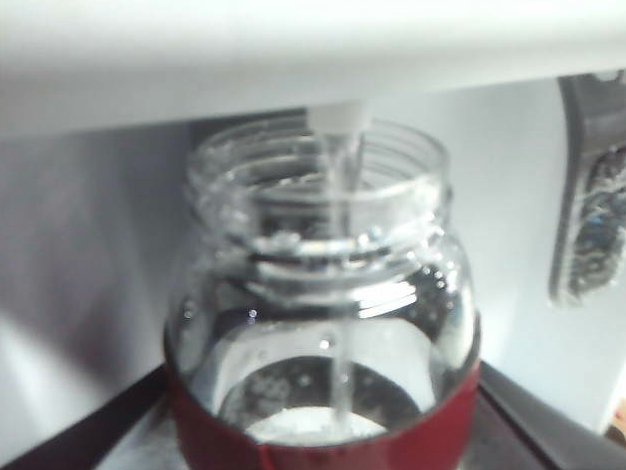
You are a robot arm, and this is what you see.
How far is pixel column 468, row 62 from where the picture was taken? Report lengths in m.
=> 0.068 m
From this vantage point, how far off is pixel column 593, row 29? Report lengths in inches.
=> 3.0 in
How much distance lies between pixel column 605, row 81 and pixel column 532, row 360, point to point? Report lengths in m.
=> 0.156 m
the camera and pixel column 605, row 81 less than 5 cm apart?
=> no
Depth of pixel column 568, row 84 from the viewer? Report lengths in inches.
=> 4.5 in
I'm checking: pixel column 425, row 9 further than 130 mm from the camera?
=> no
